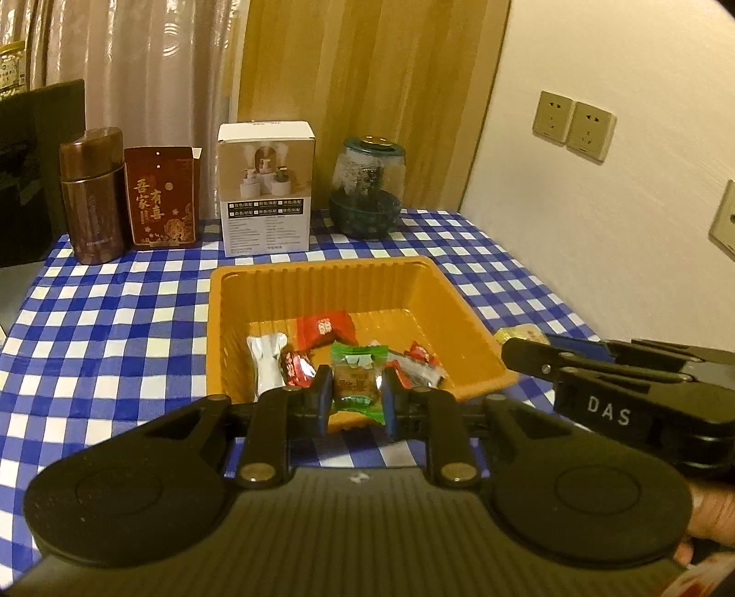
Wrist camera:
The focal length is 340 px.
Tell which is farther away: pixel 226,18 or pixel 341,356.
pixel 226,18
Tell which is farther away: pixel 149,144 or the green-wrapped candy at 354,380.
pixel 149,144
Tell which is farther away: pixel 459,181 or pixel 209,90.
pixel 209,90
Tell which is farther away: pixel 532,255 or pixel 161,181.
pixel 532,255
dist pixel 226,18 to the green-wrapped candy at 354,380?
~1400 mm
